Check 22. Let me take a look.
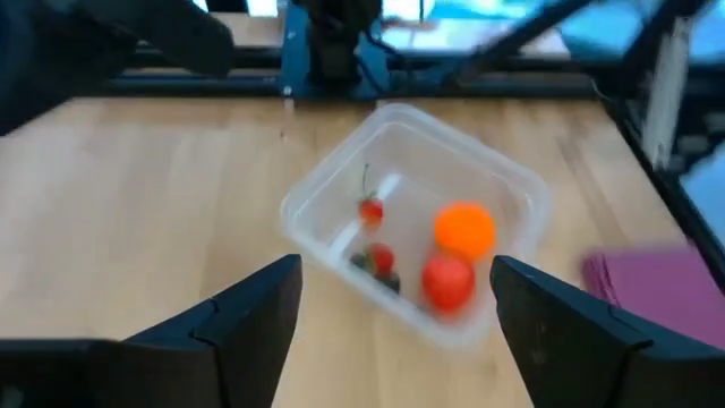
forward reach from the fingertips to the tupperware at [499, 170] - 20 cm
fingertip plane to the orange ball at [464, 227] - 18 cm
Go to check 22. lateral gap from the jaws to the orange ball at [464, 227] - 7 cm right
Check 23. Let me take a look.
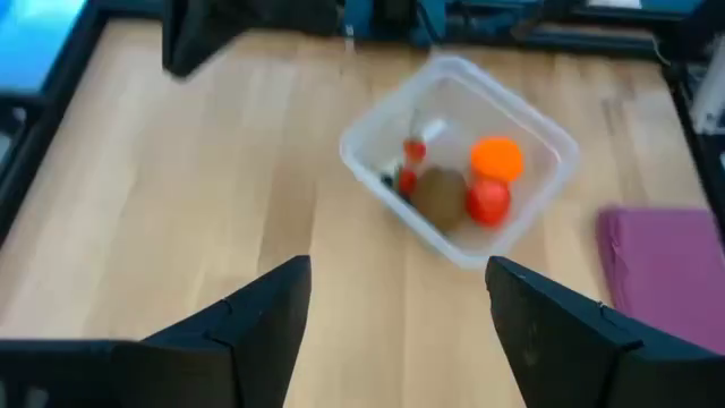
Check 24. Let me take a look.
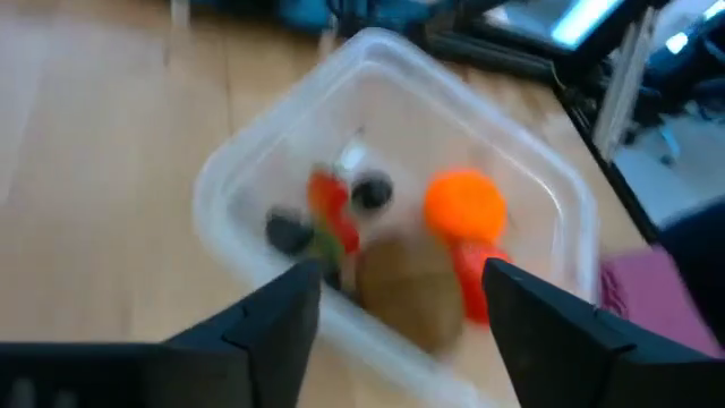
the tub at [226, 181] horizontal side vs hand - left
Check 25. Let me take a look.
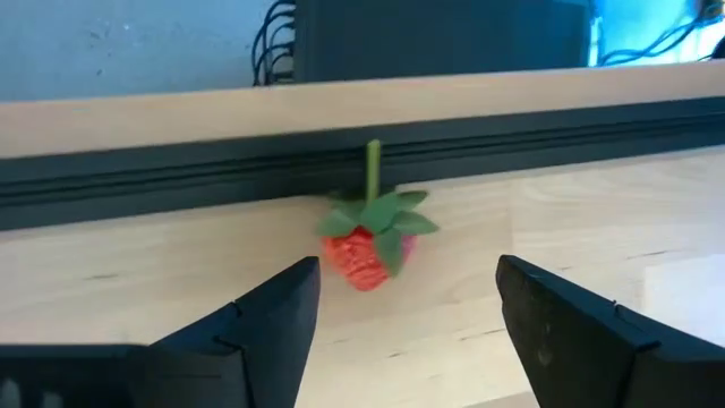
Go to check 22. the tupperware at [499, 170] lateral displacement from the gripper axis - 10 cm right
